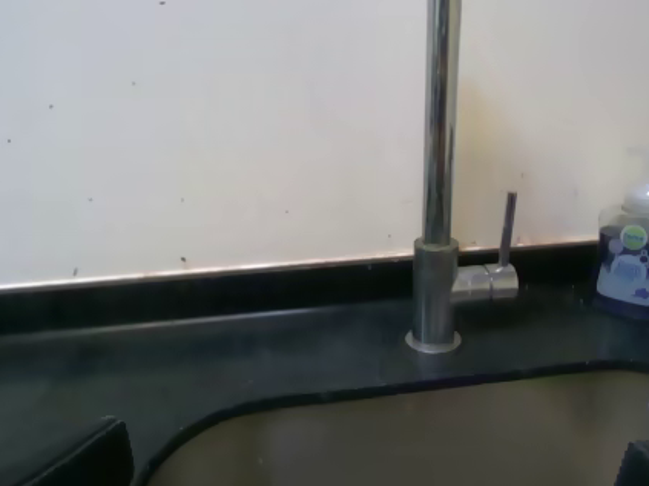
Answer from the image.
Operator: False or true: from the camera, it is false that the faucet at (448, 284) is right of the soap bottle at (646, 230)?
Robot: true
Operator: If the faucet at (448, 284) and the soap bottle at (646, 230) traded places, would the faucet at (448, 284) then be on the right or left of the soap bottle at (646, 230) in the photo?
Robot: right
